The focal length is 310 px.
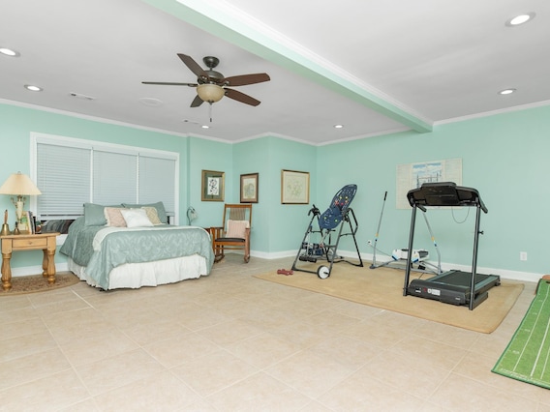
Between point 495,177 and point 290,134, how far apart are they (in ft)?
12.0

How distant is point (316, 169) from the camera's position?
723 centimetres

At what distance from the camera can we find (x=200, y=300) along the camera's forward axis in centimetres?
351

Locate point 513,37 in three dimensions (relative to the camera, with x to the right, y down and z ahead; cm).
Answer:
(208, -147, 266)

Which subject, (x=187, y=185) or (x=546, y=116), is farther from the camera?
(x=187, y=185)

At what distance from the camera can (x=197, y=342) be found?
240cm

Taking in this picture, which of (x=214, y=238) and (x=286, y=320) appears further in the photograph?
(x=214, y=238)

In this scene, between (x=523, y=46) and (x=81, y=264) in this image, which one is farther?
(x=81, y=264)

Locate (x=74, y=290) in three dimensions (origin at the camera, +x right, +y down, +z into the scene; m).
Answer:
(-2.51, 1.06, 3.89)

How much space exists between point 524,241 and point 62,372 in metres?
5.58

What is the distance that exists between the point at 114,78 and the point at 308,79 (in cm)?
228

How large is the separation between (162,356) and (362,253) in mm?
4843

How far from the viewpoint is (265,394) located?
1742 millimetres

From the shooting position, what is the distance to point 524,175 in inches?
175

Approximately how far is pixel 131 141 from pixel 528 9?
5.66m

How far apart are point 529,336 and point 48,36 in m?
4.82

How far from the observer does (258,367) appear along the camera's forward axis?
202 cm

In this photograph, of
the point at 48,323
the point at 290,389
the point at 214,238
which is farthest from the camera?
the point at 214,238

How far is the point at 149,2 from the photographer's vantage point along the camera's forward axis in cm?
198

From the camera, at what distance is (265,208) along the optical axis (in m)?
6.34

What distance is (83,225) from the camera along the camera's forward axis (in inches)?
184

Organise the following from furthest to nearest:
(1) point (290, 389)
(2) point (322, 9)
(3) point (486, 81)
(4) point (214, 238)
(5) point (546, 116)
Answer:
(4) point (214, 238)
(5) point (546, 116)
(3) point (486, 81)
(2) point (322, 9)
(1) point (290, 389)

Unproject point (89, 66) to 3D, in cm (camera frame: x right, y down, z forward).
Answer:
(-199, -150, 334)
